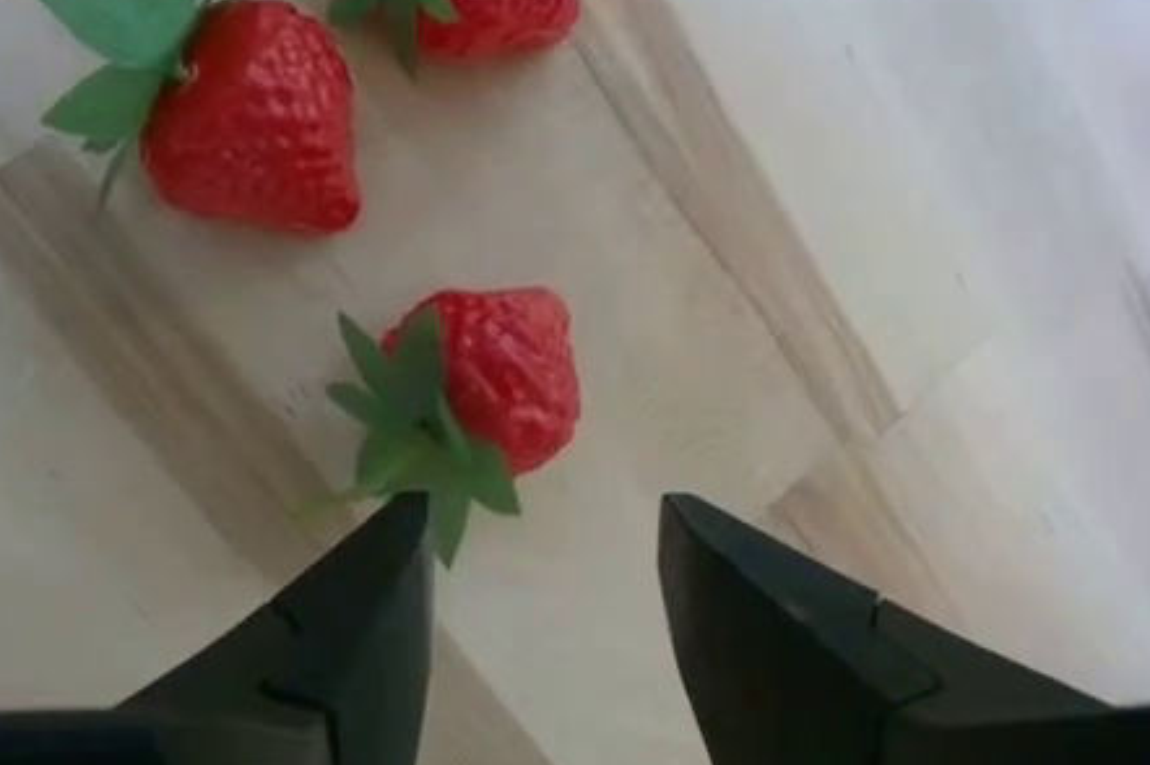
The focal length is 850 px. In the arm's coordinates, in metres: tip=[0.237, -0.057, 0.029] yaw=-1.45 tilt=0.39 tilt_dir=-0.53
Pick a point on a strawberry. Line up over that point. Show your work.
Strawberry: at (490, 375)
Going straight down, the gripper lands at: (508, 489)
Gap right in the picture ≈ -0.005 m
Gap up in the picture ≈ 0.019 m
Picture right, in the arm's axes = (cos(yaw), sin(yaw)) = (cos(-1.45), sin(-1.45)) = (0.121, -0.993)
Picture up, in the arm's axes = (-sin(yaw), cos(yaw)) = (0.993, 0.121)
Move = gap right · picture right + gap up · picture up = -0.005 · (0.121, -0.993) + 0.019 · (0.993, 0.121) = (0.018, 0.007) m
Goal = tip + move = (0.237, -0.057) + (0.018, 0.007) = (0.255, -0.050) m
Distance to move = √(0.018² + 0.007²) = 0.019 m
Lined up already (within 0.02 m)? 0.019 < 0.02, so yes
